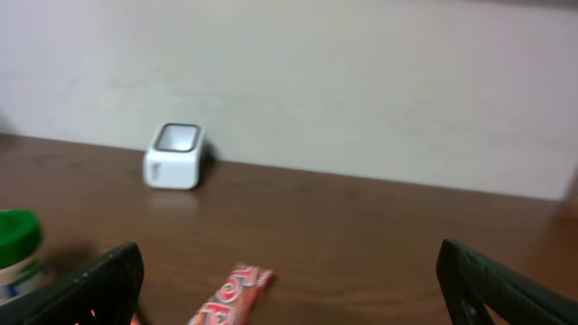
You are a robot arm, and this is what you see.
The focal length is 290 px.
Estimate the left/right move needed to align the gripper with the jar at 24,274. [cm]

Left by 24.3 centimeters.

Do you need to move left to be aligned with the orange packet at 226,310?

Yep.

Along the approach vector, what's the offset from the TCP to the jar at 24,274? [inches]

5.0 inches.

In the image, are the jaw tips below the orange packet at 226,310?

Nope.

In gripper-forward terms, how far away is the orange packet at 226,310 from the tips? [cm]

12.3 centimeters.

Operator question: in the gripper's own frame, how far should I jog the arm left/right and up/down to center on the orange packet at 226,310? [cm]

Left by 5.8 centimeters, down by 17.4 centimeters.

